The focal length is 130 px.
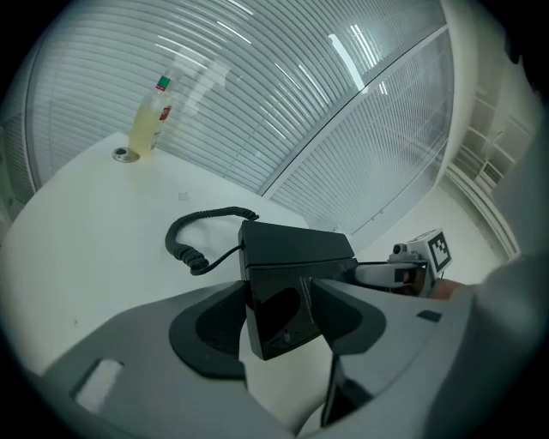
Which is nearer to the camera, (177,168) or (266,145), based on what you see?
(177,168)

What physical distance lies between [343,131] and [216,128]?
1.512 ft

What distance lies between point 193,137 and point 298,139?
34.2 cm

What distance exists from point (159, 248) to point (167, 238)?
1.9cm

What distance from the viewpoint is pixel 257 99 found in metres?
0.283

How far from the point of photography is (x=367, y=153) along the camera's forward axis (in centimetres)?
52.7

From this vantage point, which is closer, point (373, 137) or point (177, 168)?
point (177, 168)

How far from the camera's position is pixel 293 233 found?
0.396ft

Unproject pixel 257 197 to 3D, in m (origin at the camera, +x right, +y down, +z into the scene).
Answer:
(-0.065, -0.077, 0.465)

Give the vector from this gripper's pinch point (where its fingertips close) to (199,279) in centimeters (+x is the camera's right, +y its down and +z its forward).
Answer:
(-11.8, 3.5, 5.3)

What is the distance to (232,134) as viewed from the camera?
1.104ft

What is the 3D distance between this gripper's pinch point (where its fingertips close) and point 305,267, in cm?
2.2

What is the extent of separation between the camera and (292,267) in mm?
105

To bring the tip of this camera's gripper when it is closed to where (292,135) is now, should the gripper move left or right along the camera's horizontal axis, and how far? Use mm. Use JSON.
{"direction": "right", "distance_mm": 52}

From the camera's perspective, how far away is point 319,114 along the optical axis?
1.179 ft

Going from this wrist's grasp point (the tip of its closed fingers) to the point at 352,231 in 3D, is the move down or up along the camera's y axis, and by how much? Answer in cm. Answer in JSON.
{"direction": "down", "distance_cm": 7.7}

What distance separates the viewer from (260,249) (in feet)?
0.337

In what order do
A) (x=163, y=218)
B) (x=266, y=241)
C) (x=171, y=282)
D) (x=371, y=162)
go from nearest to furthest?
(x=266, y=241)
(x=171, y=282)
(x=163, y=218)
(x=371, y=162)

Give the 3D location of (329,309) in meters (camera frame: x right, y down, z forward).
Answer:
(0.035, 0.058, 0.069)

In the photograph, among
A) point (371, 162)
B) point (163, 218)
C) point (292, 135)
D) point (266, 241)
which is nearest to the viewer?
point (266, 241)

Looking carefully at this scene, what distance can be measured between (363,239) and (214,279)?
182.5cm

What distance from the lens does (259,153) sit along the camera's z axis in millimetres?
409

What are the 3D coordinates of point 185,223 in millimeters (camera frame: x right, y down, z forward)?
(-153, 8, 195)

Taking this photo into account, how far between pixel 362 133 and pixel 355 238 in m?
1.201

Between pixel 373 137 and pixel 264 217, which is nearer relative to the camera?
pixel 264 217

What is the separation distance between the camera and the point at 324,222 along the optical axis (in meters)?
0.871

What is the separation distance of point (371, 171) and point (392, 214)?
1.085 m
